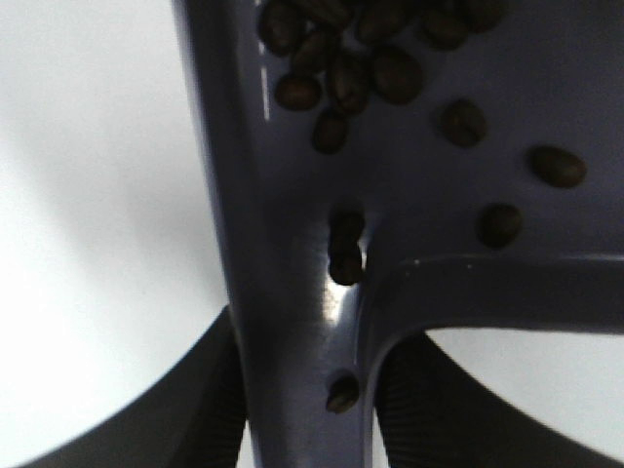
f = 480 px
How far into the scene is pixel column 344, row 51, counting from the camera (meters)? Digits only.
0.101

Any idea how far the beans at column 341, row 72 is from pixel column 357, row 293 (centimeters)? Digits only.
5.7

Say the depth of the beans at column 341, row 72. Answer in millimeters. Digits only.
100

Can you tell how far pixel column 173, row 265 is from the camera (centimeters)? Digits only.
14.4

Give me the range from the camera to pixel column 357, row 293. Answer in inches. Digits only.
5.0

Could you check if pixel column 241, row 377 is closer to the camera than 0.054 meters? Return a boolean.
False

